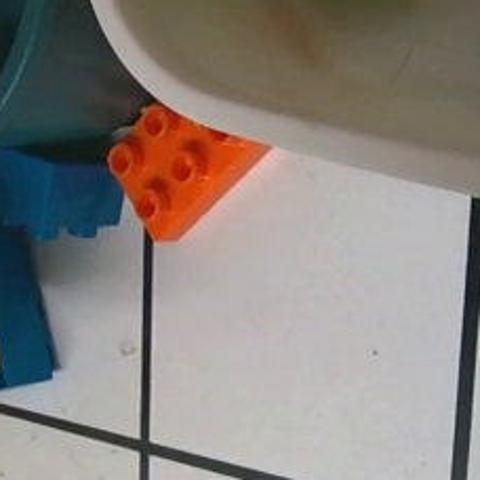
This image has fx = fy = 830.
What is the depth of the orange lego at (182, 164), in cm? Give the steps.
Physical size ≈ 3.1 cm
Opposite edges: (140, 122), (217, 199)
Size in the image = sqrt((217 - 140)^2 + (199 - 122)^2) = 109 px
Depth = focal length * physical size / size in the image = 830 * 3.1 / 109 = 23.6 cm
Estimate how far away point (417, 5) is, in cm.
19.1
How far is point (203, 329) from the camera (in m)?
0.240
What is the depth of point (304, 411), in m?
0.222
